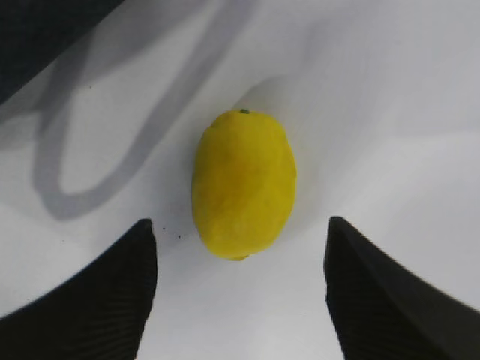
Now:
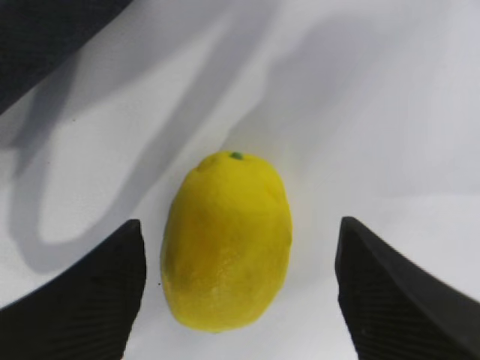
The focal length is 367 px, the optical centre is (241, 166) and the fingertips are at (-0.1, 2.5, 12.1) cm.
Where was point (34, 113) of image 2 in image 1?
[54, 80]
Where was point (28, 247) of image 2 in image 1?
[50, 198]
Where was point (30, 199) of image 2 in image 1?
[51, 153]
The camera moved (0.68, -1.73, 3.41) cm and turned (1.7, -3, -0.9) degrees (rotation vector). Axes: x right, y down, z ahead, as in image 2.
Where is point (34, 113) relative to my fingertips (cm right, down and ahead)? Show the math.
In image 1: (54, 80)
Lens distortion: small
Corrected for the turn = (54, 80) rotated by (-1.7, 3, 0.9) degrees = (80, 91)
Disparity in x = 80 - 34 = 46 px
Pixels from centre = 80 - 241 = -161 px
Depth = (focal length * move right - pixels from centre * move ahead) / disparity = (367 * 0.68 - (-161) * 3.41) / 46 = (249.56 - (-549.01)) / 46 = 798.57 / 46 = 17.4 cm
Right of the camera = (x - centre x) * depth / focal length = (34 - 241) * 17.4 / 367 = -9.8 cm
Down from the camera = (y - centre y) * depth / focal length = (113 - 166) * 17.4 / 367 = -2.5 cm
From the fingertips = (right, down, depth) - fingertips = (-9.8, -2.5, 17.4) - (-0.1, 2.5, 12.1) = (-9.7, -5.0, 5.3) cm
Would closing now pinch that exact spot? no
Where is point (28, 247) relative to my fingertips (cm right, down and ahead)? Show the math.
In image 1: (50, 198)
Lens distortion: small
Corrected for the turn = (50, 198) rotated by (-1.7, 3, 0.9) degrees = (73, 205)
Disparity in x = 73 - 28 = 45 px
Pixels from centre = 73 - 241 = -168 px
Depth = (focal length * move right - pixels from centre * move ahead) / disparity = (367 * 0.68 - (-168) * 3.41) / 45 = (249.56 - (-572.88)) / 45 = 822.44 / 45 = 18.3 cm
Right of the camera = (x - centre x) * depth / focal length = (28 - 241) * 18.3 / 367 = -10.6 cm
Down from the camera = (y - centre y) * depth / focal length = (247 - 166) * 18.3 / 367 = 4.0 cm
From the fingertips = (right, down, depth) - fingertips = (-10.6, 4.0, 18.3) - (-0.1, 2.5, 12.1) = (-10.5, 1.5, 6.2) cm
Would closing now pinch that exact spot? no
